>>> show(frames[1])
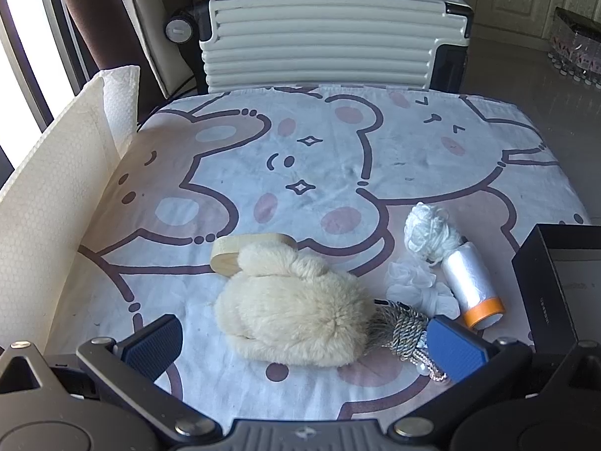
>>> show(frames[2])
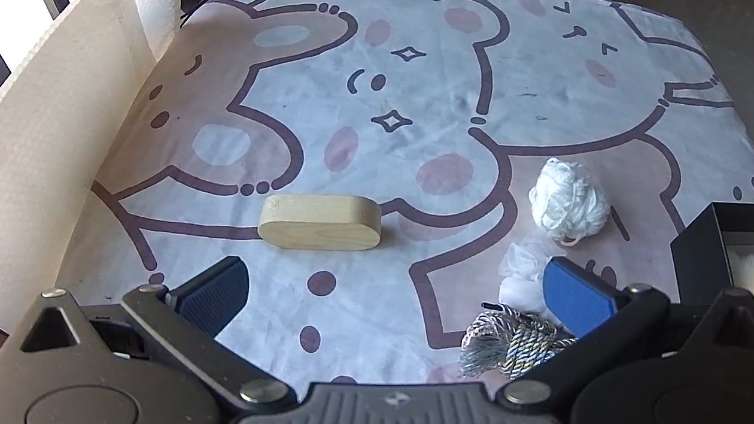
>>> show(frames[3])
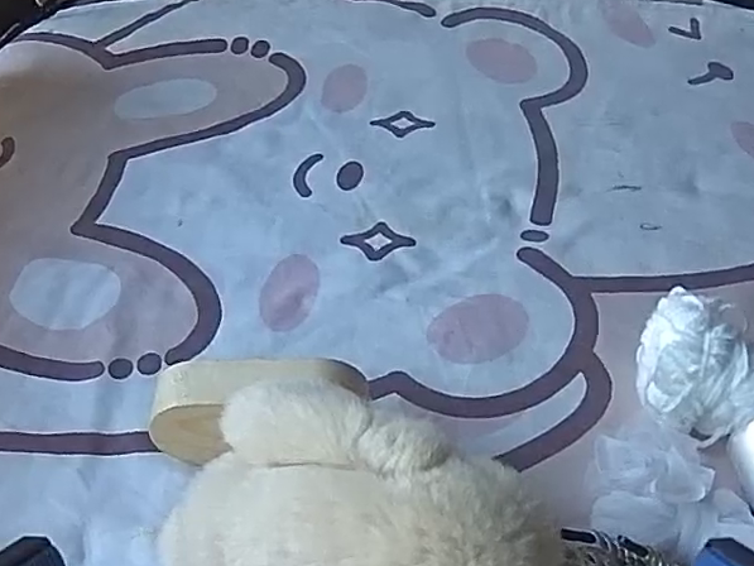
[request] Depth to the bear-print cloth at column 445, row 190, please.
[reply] 50.8 cm
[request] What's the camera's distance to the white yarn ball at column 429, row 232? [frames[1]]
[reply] 36.8 cm
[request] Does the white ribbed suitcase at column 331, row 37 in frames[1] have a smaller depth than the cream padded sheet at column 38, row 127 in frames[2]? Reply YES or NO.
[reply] NO
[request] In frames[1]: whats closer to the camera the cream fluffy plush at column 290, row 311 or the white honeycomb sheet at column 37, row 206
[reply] The cream fluffy plush
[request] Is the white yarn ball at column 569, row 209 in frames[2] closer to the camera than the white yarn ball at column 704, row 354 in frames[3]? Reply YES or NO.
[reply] YES
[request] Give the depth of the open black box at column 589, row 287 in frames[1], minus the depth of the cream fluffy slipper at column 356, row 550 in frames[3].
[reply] 6.7 cm
